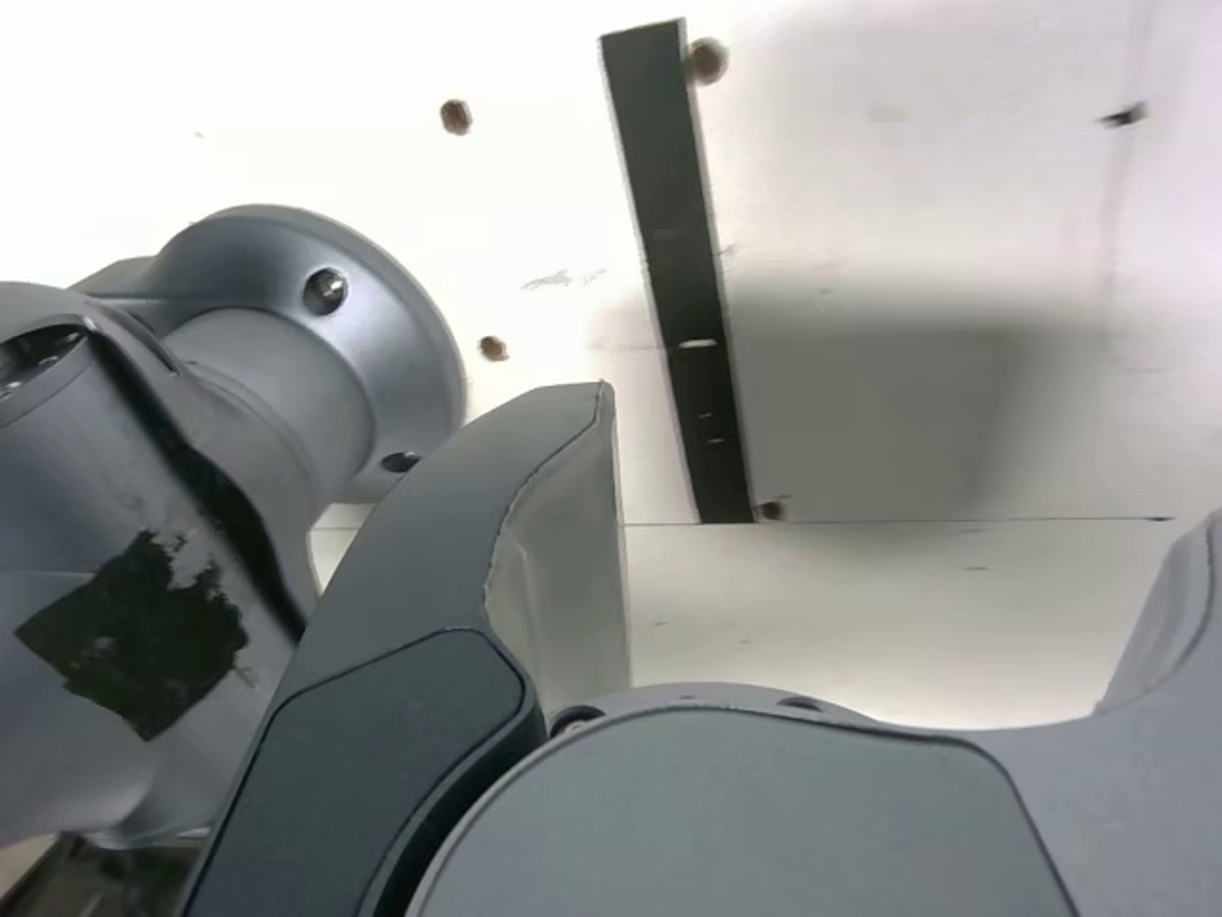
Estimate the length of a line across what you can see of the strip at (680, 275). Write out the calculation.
Actual size ≈ 1.9 cm
Edge pixels: (649, 281), (718, 270)
Size in the image = √((718 − 649)² + (281 − 270)²) = 70 px
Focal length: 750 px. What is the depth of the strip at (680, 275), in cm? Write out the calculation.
Distance from the camera = focal length × actual size / size in the image = 750 × 1.9 / 70 = 20.4 cm
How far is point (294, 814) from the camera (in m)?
0.062
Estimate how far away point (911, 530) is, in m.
0.237
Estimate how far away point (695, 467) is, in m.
0.240
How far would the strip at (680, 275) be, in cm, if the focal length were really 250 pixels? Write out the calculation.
Distance from the camera = focal length × actual size / size in the image = 250 × 1.9 / 70 = 6.8 cm
